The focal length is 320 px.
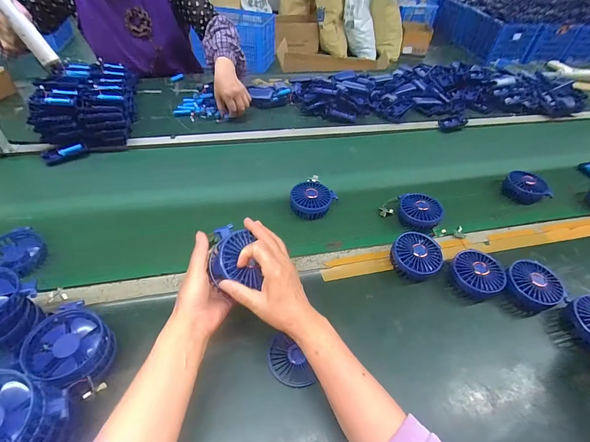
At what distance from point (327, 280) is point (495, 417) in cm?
30.5

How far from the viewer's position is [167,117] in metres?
0.885

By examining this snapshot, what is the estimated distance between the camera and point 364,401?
36.9 centimetres

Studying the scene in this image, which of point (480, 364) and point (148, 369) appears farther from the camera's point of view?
point (480, 364)

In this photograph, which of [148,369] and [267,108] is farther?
[267,108]

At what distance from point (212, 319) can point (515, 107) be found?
1.136 m

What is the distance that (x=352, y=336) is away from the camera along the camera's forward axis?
21.11 inches

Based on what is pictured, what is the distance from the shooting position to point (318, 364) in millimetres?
385

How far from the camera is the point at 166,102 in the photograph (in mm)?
945

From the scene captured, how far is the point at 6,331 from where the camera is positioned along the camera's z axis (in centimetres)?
39.5

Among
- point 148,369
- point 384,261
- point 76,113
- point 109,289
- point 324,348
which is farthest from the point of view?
point 76,113

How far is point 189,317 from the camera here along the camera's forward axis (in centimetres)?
38.2

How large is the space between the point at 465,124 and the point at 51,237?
3.603ft

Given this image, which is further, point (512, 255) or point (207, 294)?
point (512, 255)

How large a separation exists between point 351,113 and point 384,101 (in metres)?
0.131

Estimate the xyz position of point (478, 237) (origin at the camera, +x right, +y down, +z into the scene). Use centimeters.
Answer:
(37.8, 3.4, 65.7)

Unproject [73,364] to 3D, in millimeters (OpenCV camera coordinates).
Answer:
(-277, 179, 400)

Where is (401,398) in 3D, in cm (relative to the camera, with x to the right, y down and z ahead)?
(16.1, 26.9, 48.4)

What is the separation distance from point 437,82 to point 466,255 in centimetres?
76.0

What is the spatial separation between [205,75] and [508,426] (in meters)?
1.205

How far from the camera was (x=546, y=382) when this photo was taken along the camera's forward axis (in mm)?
484

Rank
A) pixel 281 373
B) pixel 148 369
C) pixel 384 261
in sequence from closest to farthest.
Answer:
pixel 148 369, pixel 281 373, pixel 384 261

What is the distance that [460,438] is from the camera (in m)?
0.436
